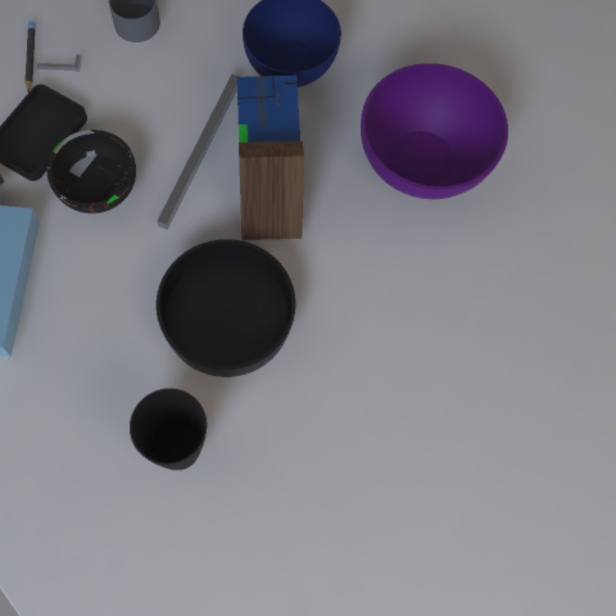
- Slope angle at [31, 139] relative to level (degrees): 0
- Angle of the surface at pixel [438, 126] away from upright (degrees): 49
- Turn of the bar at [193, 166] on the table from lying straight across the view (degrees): 69
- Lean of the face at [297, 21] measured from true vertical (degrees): 28
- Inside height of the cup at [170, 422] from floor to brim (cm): 8
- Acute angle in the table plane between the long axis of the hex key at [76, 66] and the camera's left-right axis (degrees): 1
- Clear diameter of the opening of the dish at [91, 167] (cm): 8
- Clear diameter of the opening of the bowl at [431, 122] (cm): 13
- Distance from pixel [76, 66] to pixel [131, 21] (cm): 8
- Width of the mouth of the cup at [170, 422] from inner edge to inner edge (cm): 6
